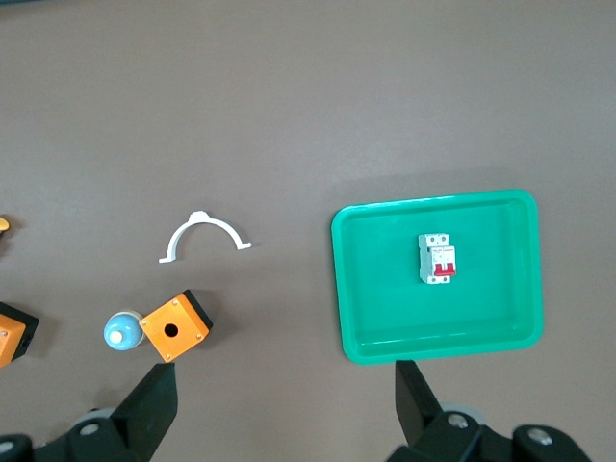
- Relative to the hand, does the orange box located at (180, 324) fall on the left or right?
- Left
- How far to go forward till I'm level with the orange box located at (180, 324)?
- 38.9 cm
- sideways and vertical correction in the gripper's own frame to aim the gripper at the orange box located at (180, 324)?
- Left by 18.2 cm; down by 12.6 cm
